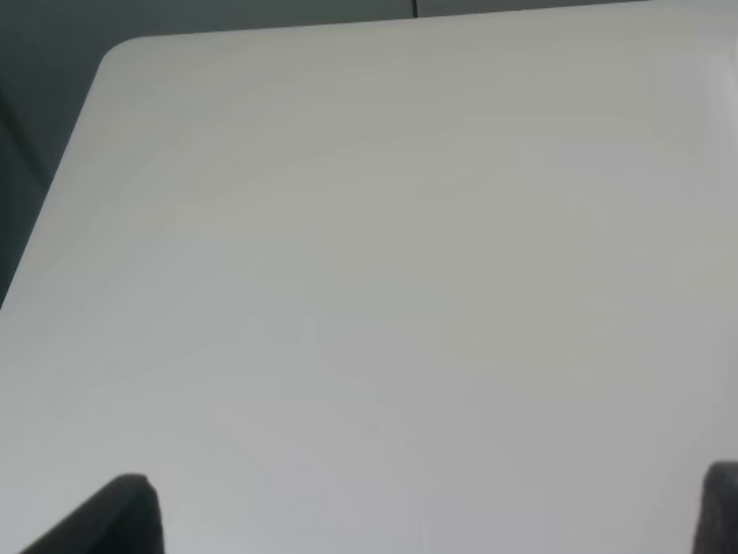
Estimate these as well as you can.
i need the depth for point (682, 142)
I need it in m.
0.552
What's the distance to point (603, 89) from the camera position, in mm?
594
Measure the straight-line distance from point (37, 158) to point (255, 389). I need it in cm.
69.5
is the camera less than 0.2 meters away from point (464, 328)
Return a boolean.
False
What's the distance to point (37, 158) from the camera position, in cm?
102.3
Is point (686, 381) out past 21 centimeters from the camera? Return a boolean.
True
